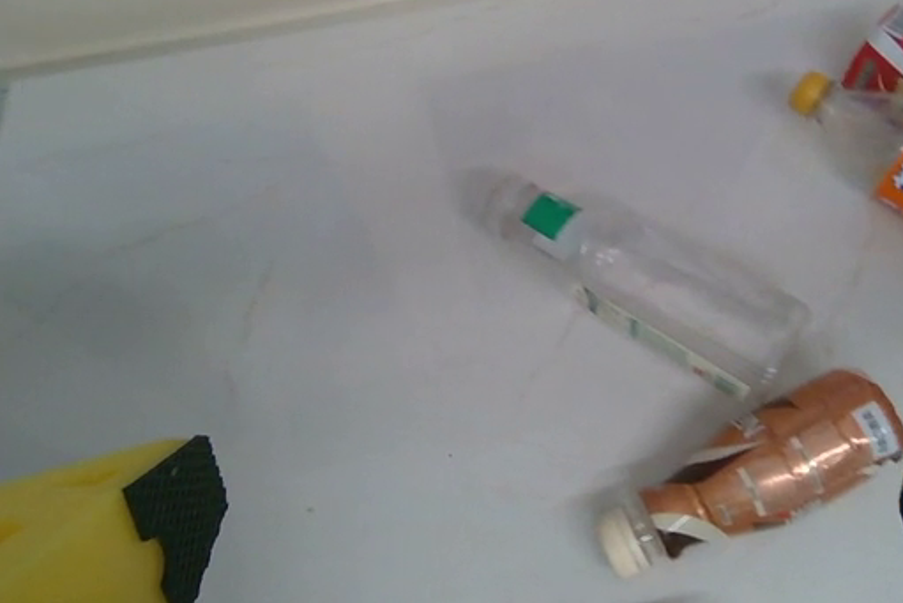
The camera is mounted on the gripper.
Would a 47 centimetres advance of the TCP along its approach vector fall short of the green-capped bottle at [642, 294]? no
What lateral offset separates the green-capped bottle at [642, 294] from the gripper's fingertips? Tell me briefly. It comes to 5.1 centimetres to the right.
